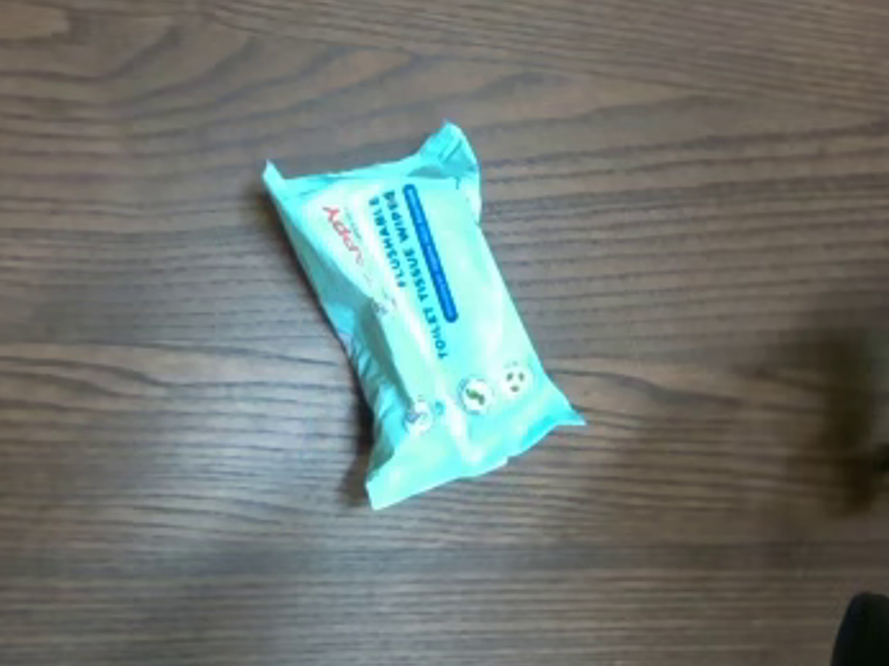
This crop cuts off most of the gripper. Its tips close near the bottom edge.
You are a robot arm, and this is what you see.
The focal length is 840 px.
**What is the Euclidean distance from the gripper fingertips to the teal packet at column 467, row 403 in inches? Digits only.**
7.6

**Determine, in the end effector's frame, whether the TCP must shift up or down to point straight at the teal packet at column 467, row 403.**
down

